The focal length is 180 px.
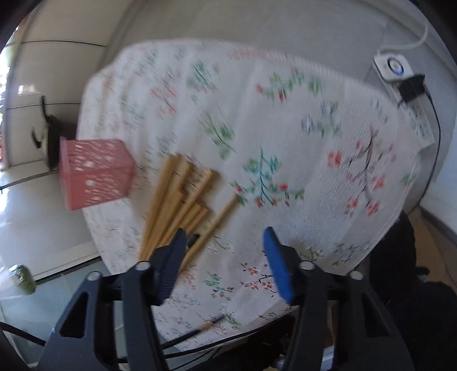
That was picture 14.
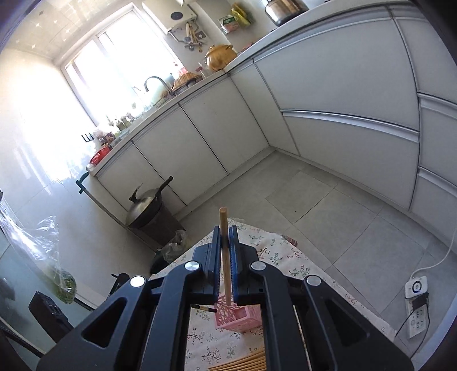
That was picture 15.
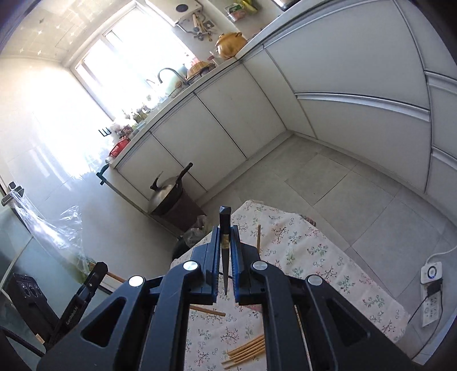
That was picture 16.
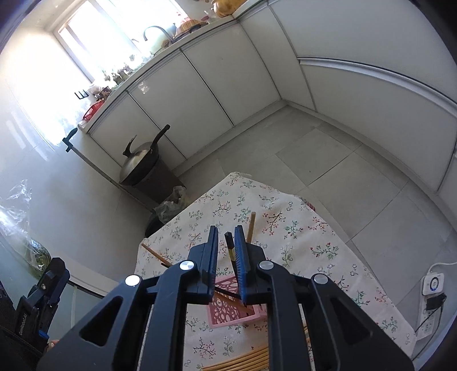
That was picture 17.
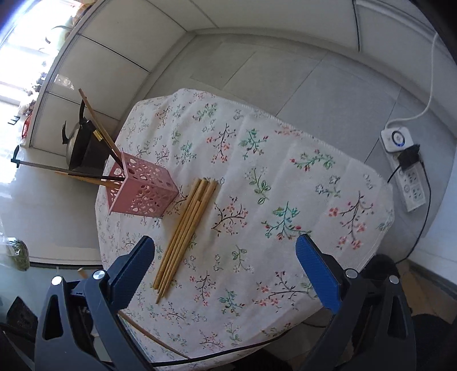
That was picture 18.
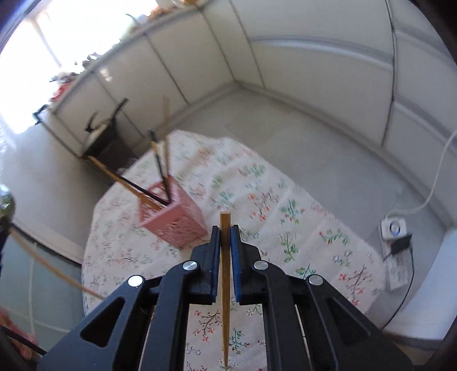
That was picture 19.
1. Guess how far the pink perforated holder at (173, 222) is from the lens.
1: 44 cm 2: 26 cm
2
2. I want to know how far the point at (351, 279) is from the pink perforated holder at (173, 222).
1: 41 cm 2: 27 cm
2
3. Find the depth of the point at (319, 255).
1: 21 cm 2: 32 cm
1
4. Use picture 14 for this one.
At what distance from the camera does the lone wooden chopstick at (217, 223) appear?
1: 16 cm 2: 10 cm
1
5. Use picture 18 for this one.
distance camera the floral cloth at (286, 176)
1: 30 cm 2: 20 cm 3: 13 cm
2
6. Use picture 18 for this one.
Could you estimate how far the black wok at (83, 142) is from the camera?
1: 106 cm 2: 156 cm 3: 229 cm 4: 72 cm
4
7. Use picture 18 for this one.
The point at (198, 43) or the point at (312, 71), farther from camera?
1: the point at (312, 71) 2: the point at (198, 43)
2
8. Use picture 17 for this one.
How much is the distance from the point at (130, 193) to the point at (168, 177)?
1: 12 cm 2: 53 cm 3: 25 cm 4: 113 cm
3
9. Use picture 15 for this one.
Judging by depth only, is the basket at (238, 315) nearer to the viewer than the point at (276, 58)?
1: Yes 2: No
1
